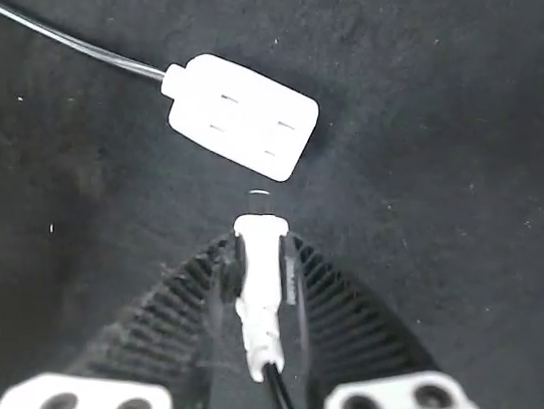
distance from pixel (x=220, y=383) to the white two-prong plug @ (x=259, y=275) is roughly 14.4 cm
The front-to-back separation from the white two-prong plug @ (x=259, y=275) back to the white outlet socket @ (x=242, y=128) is 3.6 cm.
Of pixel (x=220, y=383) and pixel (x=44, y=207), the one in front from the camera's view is pixel (x=44, y=207).
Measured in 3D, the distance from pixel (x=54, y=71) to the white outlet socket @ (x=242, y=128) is 7.9 cm.
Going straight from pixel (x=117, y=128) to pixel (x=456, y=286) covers 16.4 cm.
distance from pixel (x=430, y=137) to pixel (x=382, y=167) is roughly 2.2 cm
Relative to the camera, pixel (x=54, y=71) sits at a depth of 17.8 cm.
